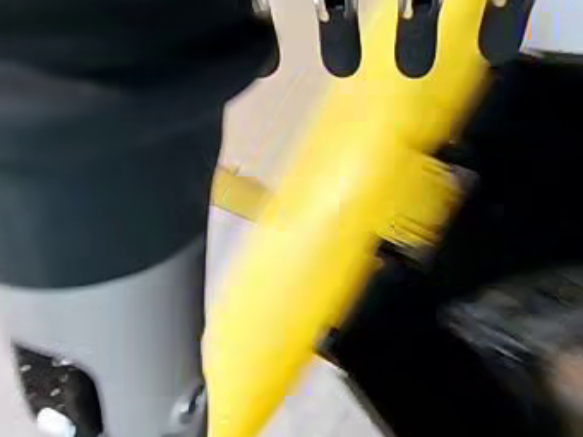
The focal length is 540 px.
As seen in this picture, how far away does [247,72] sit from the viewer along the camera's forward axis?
62 mm

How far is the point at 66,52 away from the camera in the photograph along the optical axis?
4.4cm

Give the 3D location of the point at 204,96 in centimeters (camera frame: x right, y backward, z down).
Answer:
(-0.9, -5.5, -1.3)

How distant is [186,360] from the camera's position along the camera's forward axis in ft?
0.228

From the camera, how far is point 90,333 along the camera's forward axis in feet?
0.192

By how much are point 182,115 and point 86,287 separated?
2.0 centimetres

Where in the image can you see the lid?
(355, 184)

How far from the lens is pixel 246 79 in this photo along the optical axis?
62 millimetres

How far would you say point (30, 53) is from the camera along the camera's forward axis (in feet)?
0.142

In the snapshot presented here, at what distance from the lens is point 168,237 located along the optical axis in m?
0.058

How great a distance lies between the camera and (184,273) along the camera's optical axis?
0.063m

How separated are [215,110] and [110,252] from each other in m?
0.018

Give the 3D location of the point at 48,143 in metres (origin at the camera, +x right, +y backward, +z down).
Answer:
(-0.020, -0.046, -0.006)
